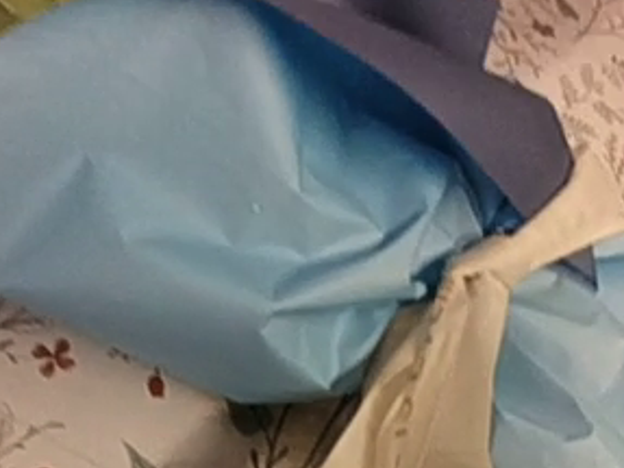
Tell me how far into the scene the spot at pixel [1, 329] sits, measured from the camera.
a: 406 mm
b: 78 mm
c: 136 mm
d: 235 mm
d
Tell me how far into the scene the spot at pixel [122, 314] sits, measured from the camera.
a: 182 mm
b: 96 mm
a
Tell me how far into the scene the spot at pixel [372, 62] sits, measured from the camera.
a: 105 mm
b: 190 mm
b
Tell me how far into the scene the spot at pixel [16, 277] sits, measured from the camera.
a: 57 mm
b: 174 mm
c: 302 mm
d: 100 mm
b
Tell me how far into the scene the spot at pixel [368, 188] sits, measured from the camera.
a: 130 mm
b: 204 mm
b
